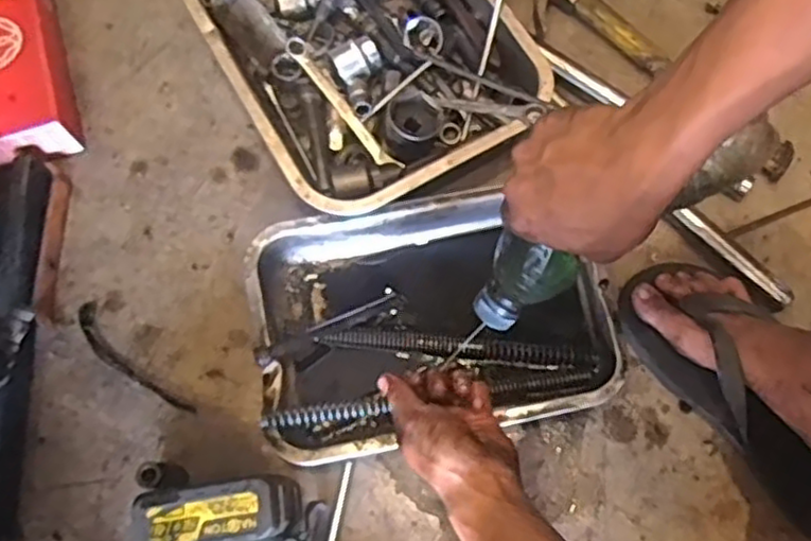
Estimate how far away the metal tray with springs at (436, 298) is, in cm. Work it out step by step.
Opposite edges: (260, 375), (612, 317)
Real size ≈ 31.2 cm
Apparent size = √((612 − 260)² + (375 − 317)²) = 357 px
Focal length ≈ 730 px
Distance = focal length × real size / apparent size = 730 × 31.2 / 357 = 63.8 cm
